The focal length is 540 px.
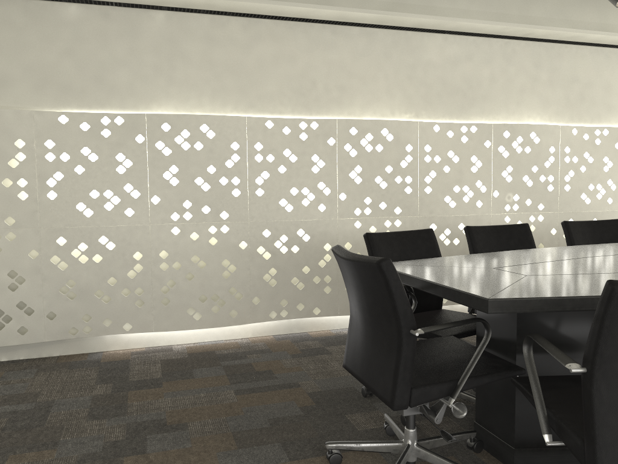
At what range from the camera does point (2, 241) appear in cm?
297

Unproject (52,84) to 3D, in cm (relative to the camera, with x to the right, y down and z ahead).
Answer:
(-146, -84, 303)

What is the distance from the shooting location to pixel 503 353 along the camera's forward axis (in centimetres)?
183

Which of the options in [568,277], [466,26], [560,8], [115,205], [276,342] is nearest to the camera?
[568,277]

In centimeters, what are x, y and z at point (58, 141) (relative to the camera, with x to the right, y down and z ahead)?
(-141, -51, 301)

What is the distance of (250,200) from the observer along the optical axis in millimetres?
3355

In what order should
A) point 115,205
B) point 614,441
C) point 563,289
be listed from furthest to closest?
point 115,205
point 563,289
point 614,441

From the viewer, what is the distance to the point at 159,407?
2367mm

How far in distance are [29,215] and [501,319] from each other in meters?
2.54

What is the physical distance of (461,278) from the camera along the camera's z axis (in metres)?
1.75

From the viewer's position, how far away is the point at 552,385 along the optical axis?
1514 mm

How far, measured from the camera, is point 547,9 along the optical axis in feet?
13.1

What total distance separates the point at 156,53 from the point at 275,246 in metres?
1.36

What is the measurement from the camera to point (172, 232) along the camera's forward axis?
129 inches

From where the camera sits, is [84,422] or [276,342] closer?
[84,422]

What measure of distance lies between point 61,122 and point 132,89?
0.44 meters

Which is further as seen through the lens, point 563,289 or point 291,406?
point 291,406

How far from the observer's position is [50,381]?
272 centimetres

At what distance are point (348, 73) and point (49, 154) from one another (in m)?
1.92

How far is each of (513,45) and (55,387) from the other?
12.1ft

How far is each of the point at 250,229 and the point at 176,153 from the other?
64 centimetres

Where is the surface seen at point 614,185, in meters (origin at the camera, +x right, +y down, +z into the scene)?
(2.44, -0.37, 4.28)

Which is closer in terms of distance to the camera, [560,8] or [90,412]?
[90,412]
